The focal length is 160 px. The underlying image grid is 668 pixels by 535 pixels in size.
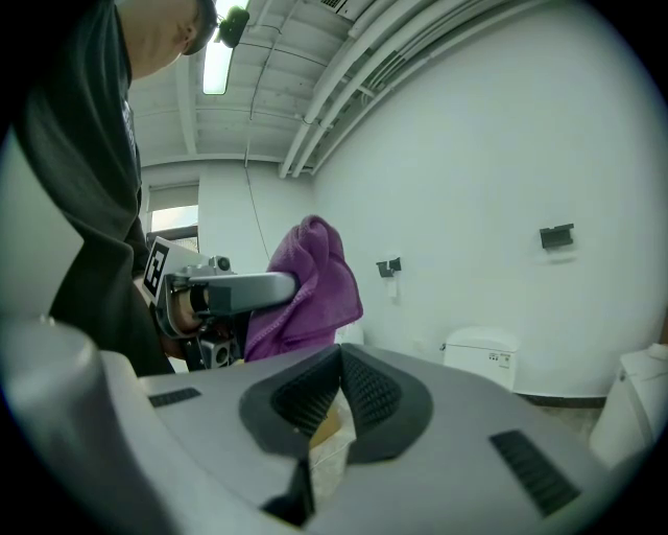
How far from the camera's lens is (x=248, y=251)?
1.642 metres

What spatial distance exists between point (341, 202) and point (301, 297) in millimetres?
1750

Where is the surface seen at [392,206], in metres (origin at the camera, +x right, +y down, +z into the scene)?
(0.439, -0.494, 1.182)

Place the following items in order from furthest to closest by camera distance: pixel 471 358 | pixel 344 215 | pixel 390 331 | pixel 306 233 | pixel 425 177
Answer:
pixel 344 215
pixel 390 331
pixel 425 177
pixel 471 358
pixel 306 233

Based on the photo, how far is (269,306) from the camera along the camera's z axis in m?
0.116

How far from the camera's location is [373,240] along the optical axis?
4.623 feet

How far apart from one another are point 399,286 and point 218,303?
51.09 inches

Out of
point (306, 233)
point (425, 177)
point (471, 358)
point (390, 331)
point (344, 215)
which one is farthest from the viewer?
point (344, 215)

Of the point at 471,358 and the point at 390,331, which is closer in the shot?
the point at 471,358

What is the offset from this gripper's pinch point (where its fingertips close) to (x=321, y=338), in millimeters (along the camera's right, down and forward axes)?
(-7, 7, 21)

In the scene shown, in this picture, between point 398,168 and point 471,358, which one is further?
point 398,168

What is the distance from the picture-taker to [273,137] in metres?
1.511

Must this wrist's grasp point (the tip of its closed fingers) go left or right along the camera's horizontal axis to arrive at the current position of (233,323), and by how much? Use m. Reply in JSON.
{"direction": "left", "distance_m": 0.103}

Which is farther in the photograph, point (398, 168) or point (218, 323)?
point (398, 168)

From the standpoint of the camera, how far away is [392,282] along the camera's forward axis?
49.91 inches

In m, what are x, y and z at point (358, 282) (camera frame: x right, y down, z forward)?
(0.213, 0.158, 1.647)

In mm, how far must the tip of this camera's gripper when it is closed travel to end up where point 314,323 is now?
22

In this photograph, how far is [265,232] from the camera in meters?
1.765

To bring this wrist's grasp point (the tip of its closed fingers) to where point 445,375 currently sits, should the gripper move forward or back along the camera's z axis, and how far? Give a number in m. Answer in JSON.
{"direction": "back", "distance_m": 0.051}

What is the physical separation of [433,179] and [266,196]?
1.843m

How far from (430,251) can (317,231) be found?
1.089 meters

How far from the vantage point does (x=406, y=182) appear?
104.2cm

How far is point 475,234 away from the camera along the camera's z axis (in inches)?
29.06

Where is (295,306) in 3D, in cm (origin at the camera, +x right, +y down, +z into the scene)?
(-3.3, 3.0, 11.8)

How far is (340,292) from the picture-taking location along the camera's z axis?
13.7 cm

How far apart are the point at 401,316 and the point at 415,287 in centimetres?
29.7

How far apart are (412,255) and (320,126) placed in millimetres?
1482
